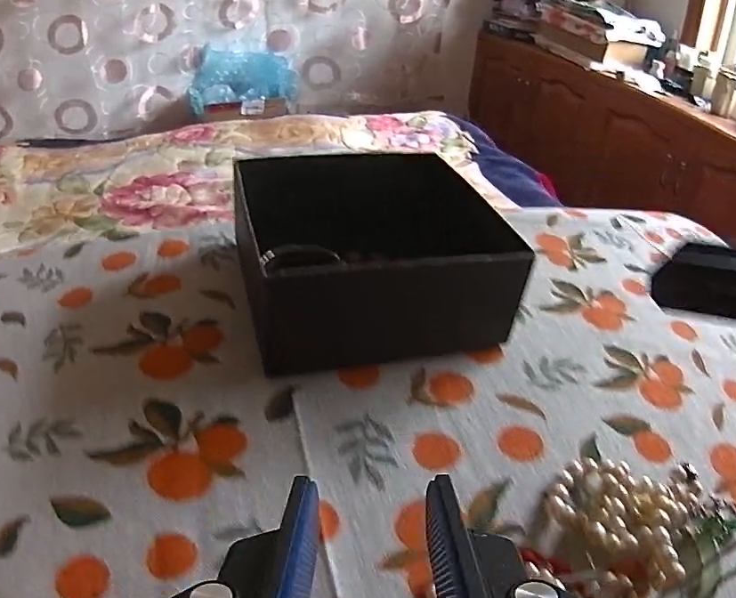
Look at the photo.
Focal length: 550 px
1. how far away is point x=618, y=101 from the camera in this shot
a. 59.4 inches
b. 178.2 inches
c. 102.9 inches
a
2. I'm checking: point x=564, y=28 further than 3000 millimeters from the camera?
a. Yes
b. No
b
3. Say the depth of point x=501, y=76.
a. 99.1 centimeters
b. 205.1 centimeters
b
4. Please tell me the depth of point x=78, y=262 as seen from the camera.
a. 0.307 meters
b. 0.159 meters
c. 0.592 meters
a
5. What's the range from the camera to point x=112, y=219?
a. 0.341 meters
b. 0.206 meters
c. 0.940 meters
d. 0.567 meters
c
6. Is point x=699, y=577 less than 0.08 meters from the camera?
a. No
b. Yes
a
